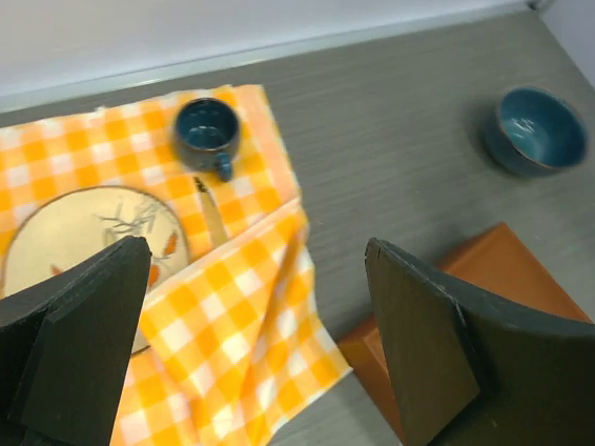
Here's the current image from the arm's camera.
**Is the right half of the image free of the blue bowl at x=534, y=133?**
No.

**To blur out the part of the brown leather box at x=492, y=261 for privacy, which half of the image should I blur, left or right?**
Right.

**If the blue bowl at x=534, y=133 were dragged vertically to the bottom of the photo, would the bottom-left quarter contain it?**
No.

